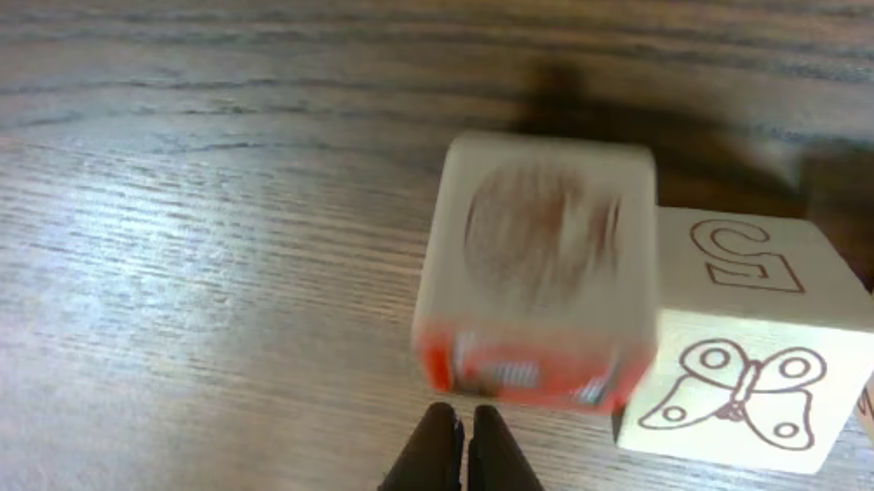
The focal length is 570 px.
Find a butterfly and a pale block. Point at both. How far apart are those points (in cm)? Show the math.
Butterfly: pixel (733, 387), depth ≈ 7.8 cm
Pale block: pixel (772, 326), depth ≈ 7.3 cm
Offset across the image ≈ 1.0 cm
Depth offset = 7.8 - 7.3 = 0.5 cm
Distance = √(offset across the image² + depth offset²) = √(1.0² + 0.5²) = 1.1 cm
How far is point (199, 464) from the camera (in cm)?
16.0
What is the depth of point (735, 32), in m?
0.084
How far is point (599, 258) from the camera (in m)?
0.074
